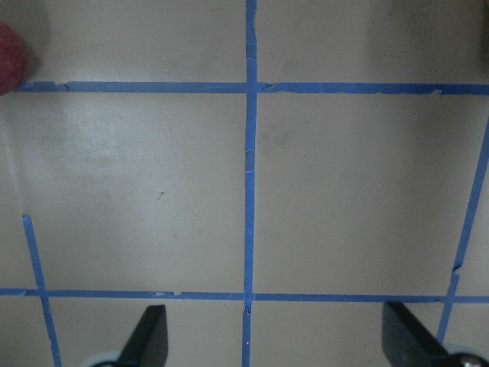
The separation between the fingertips and the red apple measures 12.4 in.
